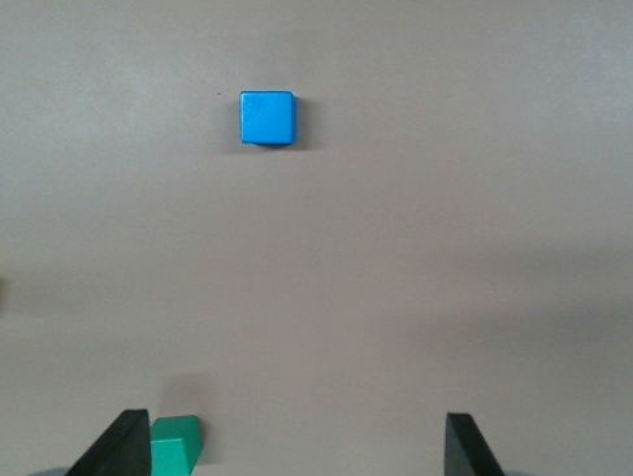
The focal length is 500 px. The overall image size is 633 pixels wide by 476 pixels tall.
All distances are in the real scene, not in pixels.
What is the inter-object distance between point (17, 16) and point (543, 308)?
645 millimetres

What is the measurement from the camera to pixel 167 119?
0.540 meters

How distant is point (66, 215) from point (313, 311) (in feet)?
0.963

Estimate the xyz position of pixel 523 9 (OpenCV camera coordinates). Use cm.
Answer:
(21.0, -23.2, 50.1)

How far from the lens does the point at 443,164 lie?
1.745ft

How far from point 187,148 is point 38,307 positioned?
0.256 metres

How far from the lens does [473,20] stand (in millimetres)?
506

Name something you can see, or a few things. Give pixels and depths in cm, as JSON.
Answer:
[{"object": "green cube", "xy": [174, 446], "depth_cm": 55.2}, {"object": "blue cube", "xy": [267, 117], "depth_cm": 48.3}]

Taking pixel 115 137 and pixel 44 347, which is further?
pixel 44 347

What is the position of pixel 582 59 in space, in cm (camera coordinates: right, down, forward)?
(27.5, -18.4, 50.6)

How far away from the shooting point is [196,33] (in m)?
0.523

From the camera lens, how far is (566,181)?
52.8 centimetres

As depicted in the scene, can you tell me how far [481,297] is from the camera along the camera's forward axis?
55.4 centimetres

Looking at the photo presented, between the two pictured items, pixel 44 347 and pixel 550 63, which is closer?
pixel 550 63

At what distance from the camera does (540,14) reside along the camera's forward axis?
0.501m

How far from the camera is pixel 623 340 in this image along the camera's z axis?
553 millimetres

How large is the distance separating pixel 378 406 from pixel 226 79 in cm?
40.2
